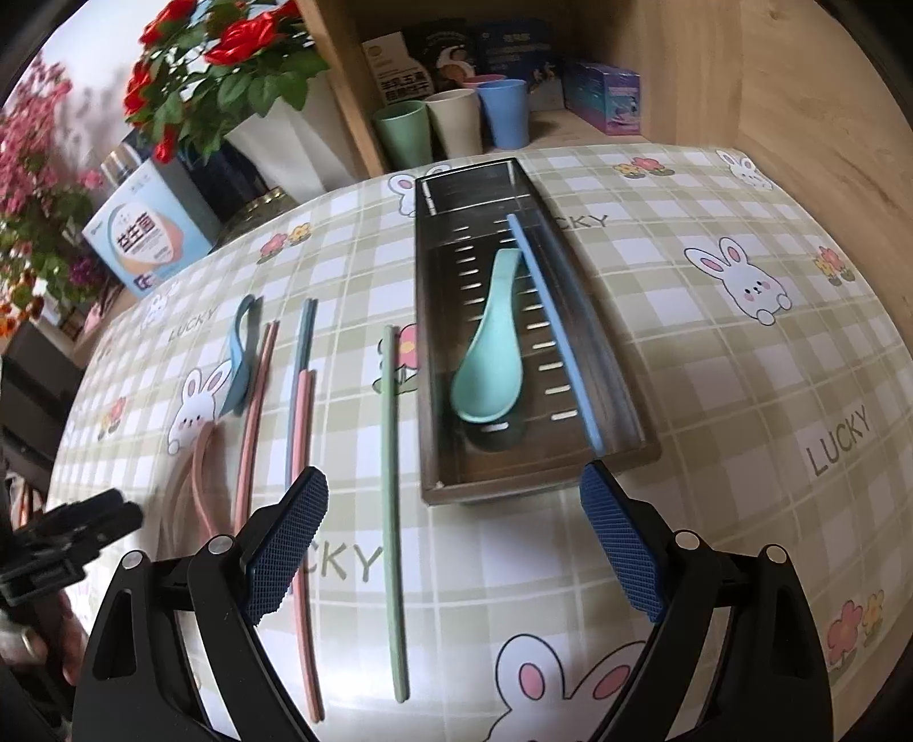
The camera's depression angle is 54 deg.
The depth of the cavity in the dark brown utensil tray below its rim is 4 cm.
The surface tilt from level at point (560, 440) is 2 deg.
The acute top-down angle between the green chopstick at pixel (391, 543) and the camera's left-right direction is 85 deg.
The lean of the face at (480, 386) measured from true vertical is 82 deg.
